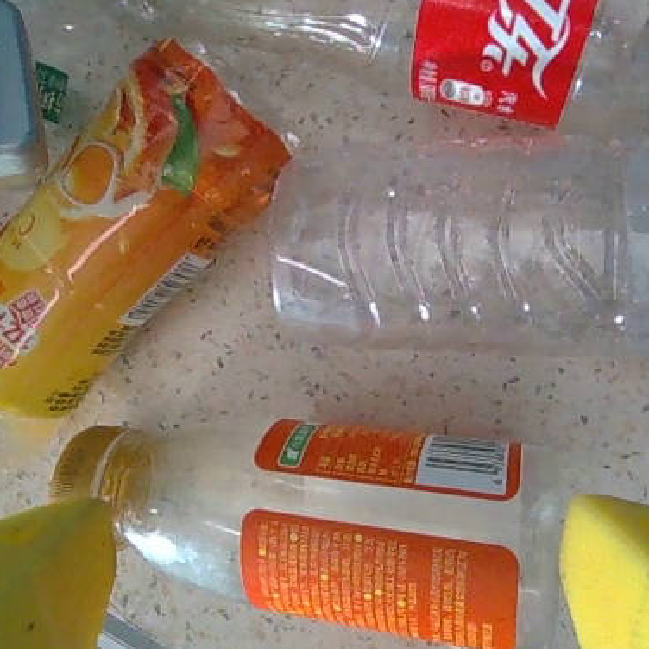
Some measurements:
Question: Is the gripper's right side, from the camera's view, the side facing the red-label bottle at (513,6)?
Answer: Yes

Question: If the red-label bottle at (513,6) were pushed straight toward the orange-label bottle at (377,541), which way would it move from the camera's view, right or left?
Answer: Left

